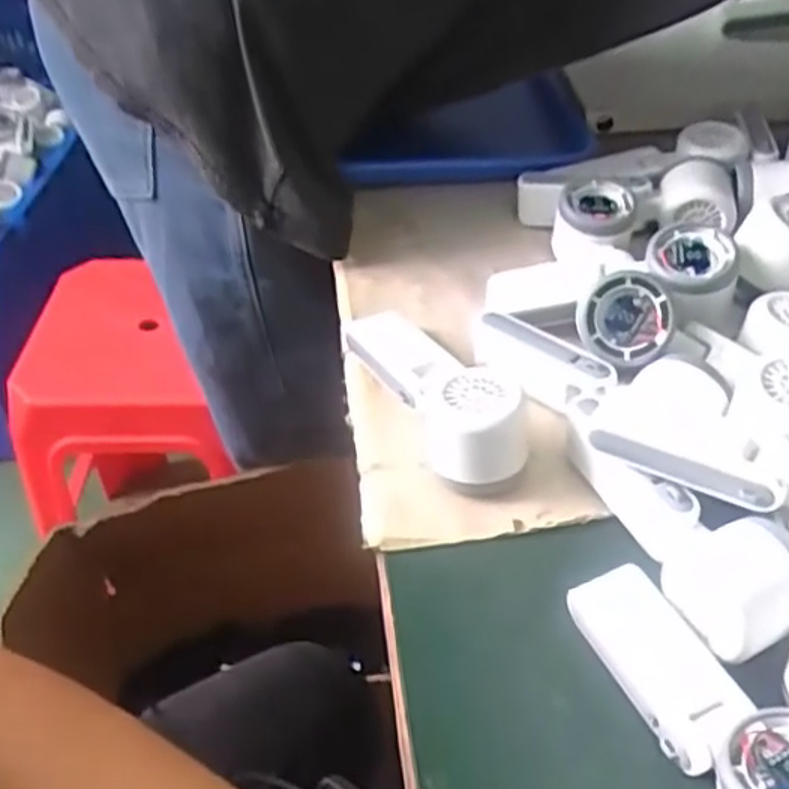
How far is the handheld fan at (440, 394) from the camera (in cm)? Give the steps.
Opposite edges: (390, 311), (508, 481)
True size ≈ 13.0 cm
Size in the image = sqrt((508 - 390)^2 + (481 - 311)^2) = 207 px
Focal length ≈ 870 px
Depth = focal length * true size / size in the image = 870 * 13.0 / 207 = 54.6 cm
